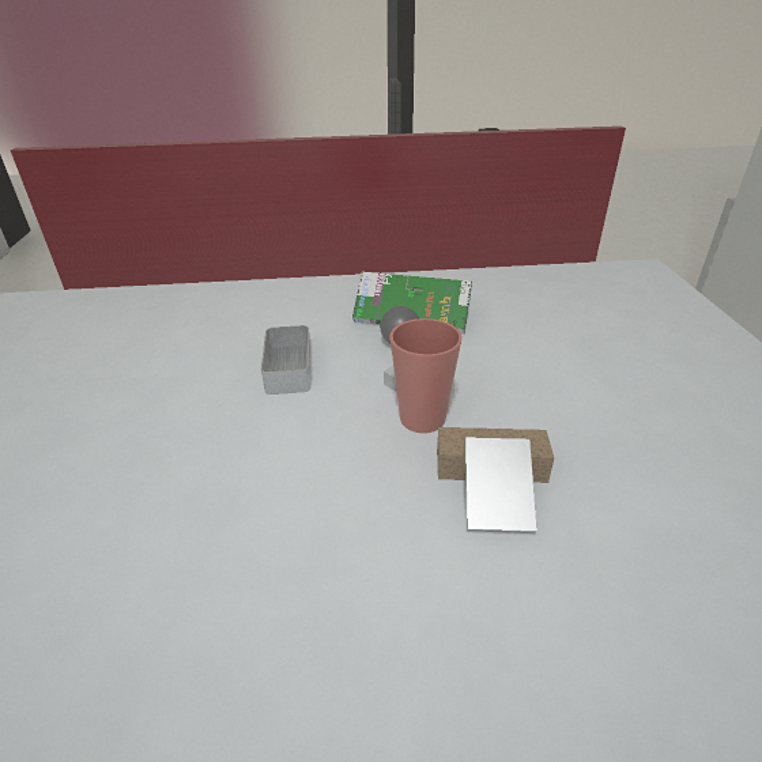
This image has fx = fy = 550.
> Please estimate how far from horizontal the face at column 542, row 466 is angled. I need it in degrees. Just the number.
90
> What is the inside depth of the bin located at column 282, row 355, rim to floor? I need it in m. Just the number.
0.030
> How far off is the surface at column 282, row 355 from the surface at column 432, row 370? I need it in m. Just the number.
0.258
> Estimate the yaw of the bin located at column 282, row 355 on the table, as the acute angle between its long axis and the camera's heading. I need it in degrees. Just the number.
5
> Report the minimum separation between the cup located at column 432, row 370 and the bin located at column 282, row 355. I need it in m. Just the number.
0.114
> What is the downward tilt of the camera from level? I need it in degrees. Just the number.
36
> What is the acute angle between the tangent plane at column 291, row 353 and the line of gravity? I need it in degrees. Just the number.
89
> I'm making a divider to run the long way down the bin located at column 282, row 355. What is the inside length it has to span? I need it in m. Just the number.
0.101
